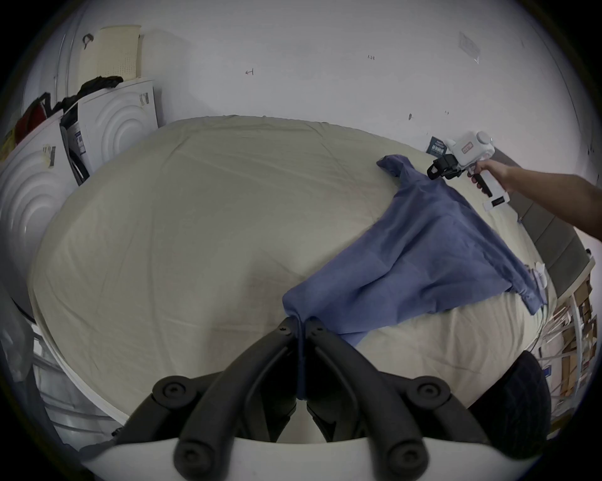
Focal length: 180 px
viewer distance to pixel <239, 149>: 41.5 cm
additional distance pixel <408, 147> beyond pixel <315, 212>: 56.2 cm
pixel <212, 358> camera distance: 13.3 cm
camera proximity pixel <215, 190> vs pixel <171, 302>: pixel <171, 302>
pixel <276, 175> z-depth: 33.9 cm
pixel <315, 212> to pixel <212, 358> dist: 24.2 cm
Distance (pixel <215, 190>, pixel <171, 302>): 20.7 cm
